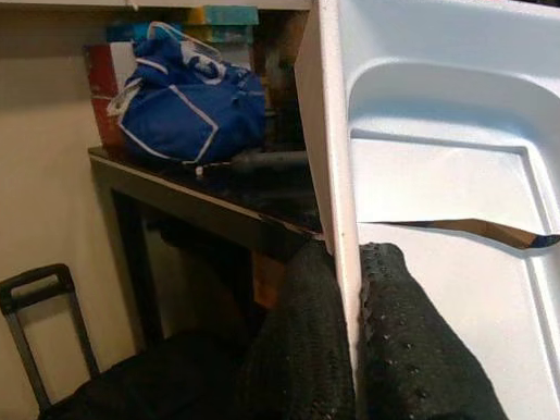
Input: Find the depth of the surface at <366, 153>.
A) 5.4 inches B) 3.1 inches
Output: A)
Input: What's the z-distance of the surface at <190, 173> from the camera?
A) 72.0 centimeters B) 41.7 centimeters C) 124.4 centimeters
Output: A)
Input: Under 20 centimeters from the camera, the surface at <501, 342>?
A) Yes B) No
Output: A)
